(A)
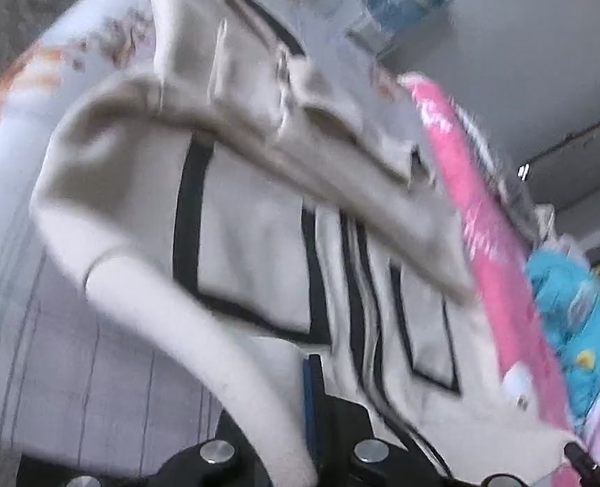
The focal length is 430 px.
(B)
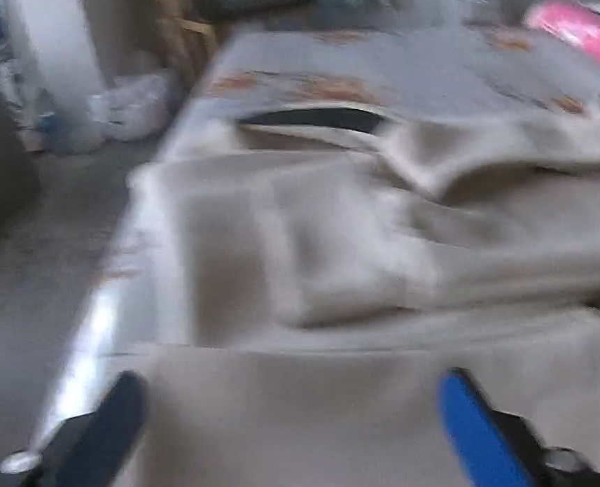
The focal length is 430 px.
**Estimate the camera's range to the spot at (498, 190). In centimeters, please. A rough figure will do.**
24 cm

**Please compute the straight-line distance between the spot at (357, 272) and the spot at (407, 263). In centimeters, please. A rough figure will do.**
2 cm

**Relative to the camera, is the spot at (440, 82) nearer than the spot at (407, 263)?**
no

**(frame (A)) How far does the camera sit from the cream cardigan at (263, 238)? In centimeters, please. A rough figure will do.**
28 cm

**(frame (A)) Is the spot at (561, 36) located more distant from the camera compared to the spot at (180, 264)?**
yes

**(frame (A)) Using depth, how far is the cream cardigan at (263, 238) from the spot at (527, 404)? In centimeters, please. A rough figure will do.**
48 cm

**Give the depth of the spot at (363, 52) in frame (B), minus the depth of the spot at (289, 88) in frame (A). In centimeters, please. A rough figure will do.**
16 cm

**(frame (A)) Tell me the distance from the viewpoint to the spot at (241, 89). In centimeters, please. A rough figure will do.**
32 cm

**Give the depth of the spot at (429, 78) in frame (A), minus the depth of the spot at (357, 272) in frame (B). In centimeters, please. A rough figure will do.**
207 cm

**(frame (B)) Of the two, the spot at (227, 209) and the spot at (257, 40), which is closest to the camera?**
the spot at (227, 209)

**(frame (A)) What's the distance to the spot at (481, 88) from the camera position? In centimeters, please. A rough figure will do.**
229 cm

